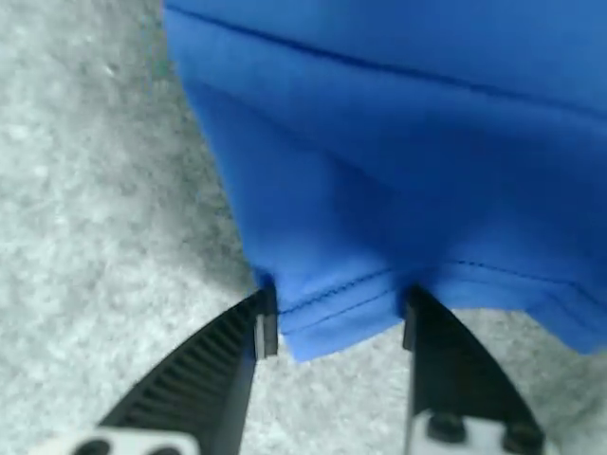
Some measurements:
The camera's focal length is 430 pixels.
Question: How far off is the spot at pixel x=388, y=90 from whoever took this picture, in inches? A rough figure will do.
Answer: about 4 in

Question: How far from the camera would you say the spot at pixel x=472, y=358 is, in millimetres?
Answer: about 92 mm

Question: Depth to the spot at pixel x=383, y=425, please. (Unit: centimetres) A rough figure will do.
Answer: about 15 cm

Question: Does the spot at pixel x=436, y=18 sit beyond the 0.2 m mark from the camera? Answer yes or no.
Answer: no

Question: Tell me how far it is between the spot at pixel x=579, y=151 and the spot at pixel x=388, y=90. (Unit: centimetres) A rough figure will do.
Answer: about 5 cm

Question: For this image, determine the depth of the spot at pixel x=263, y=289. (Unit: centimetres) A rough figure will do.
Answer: about 12 cm

